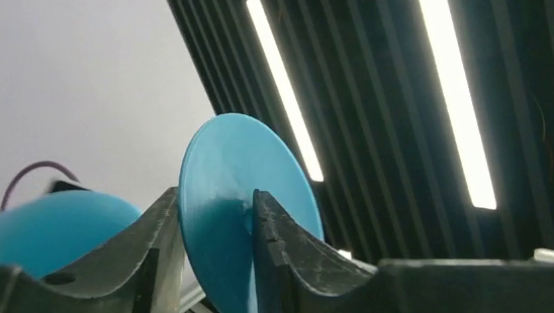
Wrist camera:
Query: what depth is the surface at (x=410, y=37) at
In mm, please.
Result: 1929
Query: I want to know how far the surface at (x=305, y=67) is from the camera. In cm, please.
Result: 235.6
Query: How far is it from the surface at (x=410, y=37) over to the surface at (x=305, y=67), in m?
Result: 0.599
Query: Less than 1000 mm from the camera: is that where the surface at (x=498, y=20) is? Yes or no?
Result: no
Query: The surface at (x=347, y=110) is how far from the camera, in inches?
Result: 91.9
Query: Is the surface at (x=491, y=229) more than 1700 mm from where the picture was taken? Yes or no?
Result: yes
